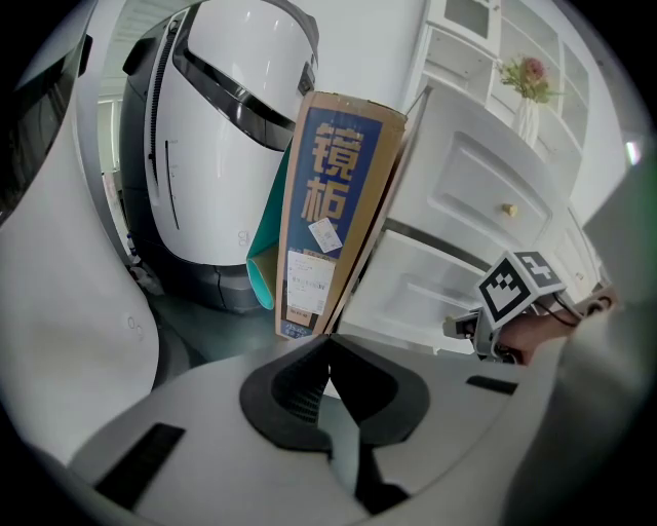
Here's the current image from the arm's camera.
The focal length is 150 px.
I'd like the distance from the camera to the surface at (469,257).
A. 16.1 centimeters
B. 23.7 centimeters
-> B
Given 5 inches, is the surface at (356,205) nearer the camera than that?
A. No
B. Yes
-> A
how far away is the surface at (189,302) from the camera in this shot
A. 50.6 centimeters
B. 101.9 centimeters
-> A
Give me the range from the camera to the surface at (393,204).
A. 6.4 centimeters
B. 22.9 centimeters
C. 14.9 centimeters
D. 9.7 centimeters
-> B
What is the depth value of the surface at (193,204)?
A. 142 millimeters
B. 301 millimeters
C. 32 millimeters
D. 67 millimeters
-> B
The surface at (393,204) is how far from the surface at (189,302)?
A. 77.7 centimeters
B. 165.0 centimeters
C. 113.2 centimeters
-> A
